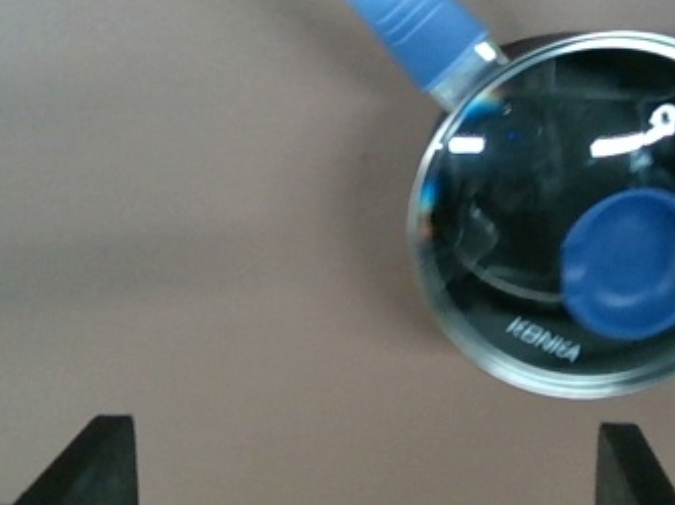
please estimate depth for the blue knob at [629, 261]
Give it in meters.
0.29 m.
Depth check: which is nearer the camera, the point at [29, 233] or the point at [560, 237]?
The point at [560, 237].
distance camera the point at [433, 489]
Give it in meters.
0.49 m.
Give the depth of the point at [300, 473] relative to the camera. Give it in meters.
0.49 m.
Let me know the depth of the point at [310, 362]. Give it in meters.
0.47 m.
